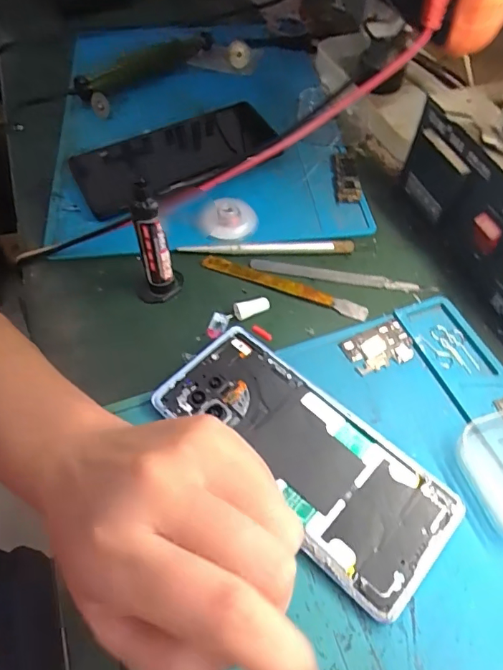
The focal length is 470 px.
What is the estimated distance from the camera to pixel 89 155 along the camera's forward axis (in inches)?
15.88

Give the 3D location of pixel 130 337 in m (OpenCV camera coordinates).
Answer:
(-0.079, 0.002, 0.307)

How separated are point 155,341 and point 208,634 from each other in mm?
200

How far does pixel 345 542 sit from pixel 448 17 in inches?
10.44

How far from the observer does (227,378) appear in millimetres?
280

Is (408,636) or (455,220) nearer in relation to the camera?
(408,636)

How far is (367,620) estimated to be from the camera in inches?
8.56

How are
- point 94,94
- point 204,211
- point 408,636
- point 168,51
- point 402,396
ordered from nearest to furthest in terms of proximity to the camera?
point 408,636, point 402,396, point 204,211, point 94,94, point 168,51

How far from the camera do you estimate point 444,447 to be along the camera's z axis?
262mm

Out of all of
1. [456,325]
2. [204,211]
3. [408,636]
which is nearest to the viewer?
[408,636]

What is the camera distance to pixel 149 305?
1.057 feet

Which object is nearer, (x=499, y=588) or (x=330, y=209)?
(x=499, y=588)

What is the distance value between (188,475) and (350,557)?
0.111m

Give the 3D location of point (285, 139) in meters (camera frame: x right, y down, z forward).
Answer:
(0.021, -0.119, 0.287)

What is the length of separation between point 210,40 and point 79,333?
14.73 inches

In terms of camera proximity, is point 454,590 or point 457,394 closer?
point 454,590

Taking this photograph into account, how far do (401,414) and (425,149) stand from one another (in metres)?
0.185

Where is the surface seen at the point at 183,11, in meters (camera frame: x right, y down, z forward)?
(-0.081, -0.389, 0.567)

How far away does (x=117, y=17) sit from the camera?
1.862 ft

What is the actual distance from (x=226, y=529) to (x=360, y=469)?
0.389 ft

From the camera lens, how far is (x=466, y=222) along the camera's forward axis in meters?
0.307

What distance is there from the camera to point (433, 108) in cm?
31.0

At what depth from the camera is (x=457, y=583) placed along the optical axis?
0.737 feet
